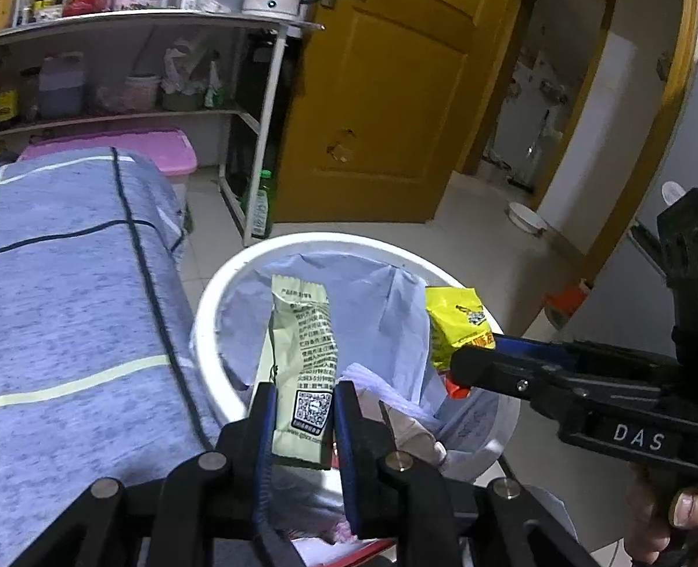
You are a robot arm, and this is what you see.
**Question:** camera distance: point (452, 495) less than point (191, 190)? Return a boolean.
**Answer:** True

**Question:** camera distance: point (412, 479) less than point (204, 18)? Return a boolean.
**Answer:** True

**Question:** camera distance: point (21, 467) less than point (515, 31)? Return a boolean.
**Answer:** True

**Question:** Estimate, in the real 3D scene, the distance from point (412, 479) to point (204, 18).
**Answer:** About 98.6 centimetres

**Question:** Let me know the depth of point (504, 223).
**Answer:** About 212.1 centimetres

